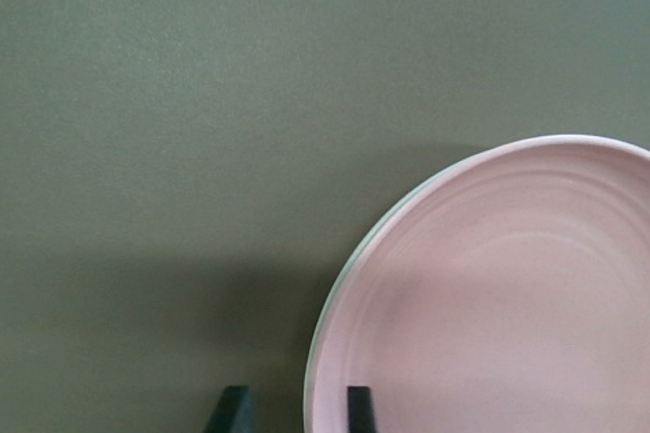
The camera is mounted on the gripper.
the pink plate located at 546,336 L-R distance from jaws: Right: 4 inches.
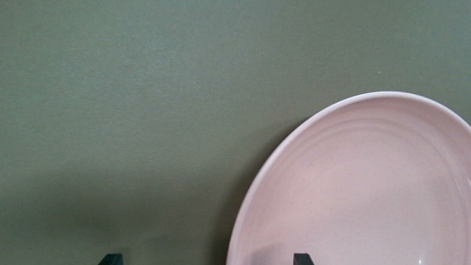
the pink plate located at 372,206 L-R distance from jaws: Right: 4 inches.
